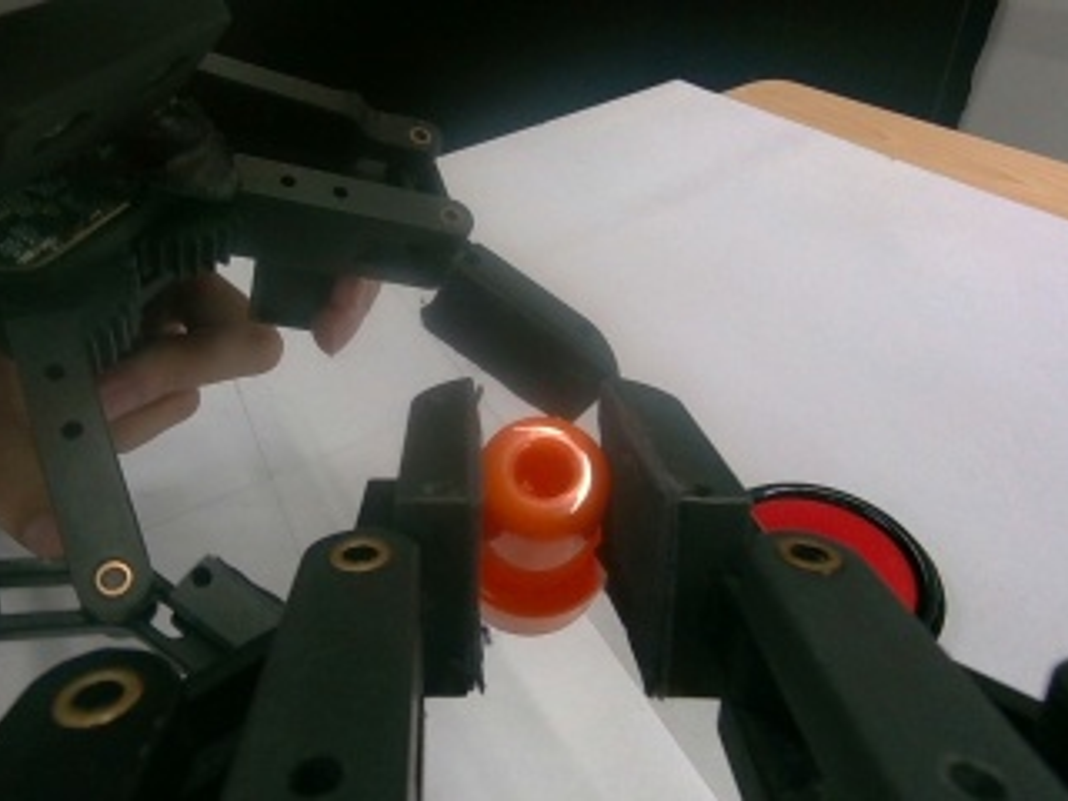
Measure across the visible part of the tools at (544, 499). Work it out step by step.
True span: about 2.8 cm
Edge pixels: (541, 633), (547, 419)
Span in pixels = sqrt((547 - 541)^2 + (633 - 419)^2) = 214 px
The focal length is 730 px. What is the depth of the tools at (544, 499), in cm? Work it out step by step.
Depth = focal length * true span / span in pixels = 730 * 2.8 / 214 = 9.6 cm
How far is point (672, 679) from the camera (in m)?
0.077
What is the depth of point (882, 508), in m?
0.239
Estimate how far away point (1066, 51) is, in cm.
135.8
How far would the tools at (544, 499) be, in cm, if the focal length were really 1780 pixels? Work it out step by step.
Depth = focal length * true span / span in pixels = 1780 * 2.8 / 214 = 23.3 cm
